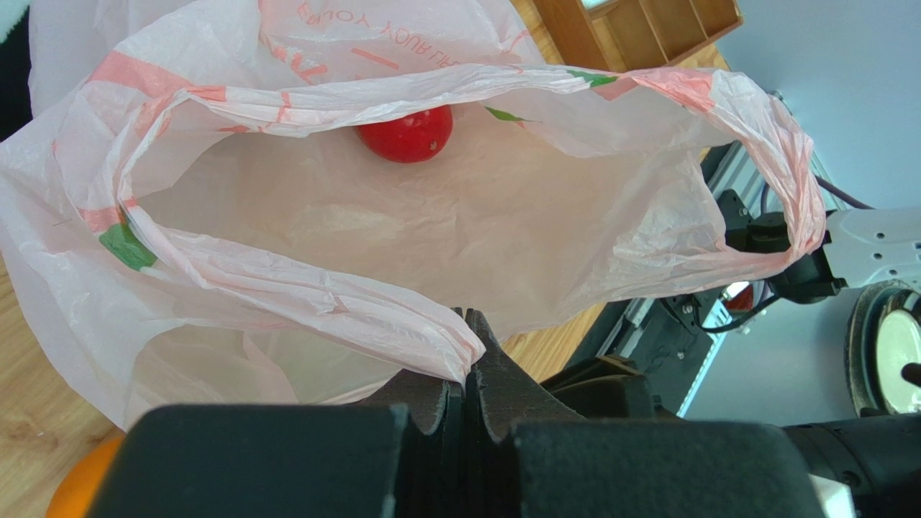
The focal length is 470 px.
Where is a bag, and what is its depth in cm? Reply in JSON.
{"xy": [203, 195], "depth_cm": 30.9}
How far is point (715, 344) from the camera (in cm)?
56.8
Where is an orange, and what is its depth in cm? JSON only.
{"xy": [91, 465], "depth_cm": 24.3}
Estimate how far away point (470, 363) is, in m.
0.10
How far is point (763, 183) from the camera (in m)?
0.65
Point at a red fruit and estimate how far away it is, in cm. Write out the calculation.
Pixel: (407, 139)
Edges: (369, 148), (451, 128)
Apparent size = √((451 − 369)² + (148 − 128)²) = 84 px
Actual size ≈ 6.7 cm
Depth = focal length × actual size ÷ apparent size = 470 × 6.7 ÷ 84 = 37.5 cm
